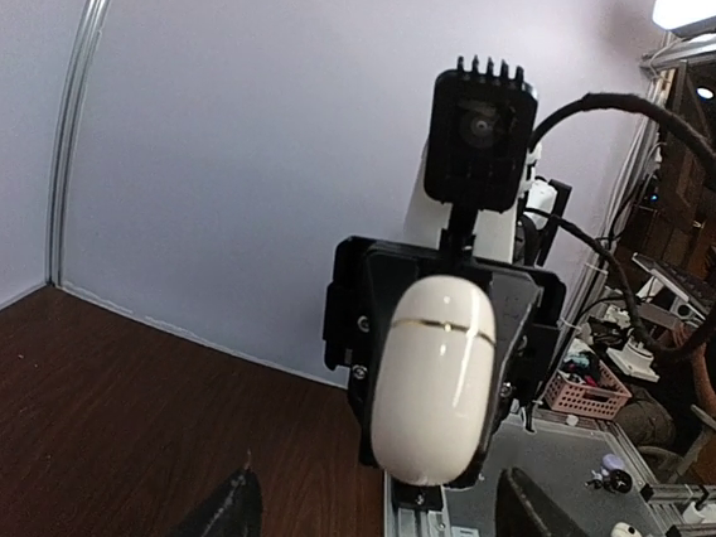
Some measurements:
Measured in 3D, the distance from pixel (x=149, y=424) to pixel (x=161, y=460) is seven centimetres.
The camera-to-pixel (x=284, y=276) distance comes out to seventy-four centimetres.
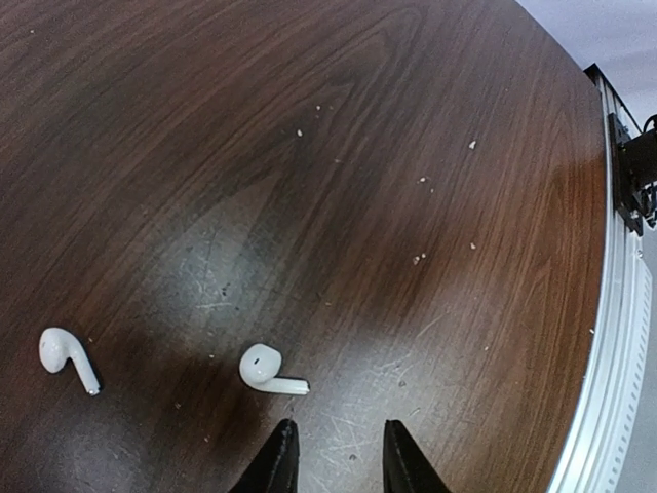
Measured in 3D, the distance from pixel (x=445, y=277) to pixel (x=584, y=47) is fifty-four centimetres.
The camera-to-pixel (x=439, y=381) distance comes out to seventeen centimetres.
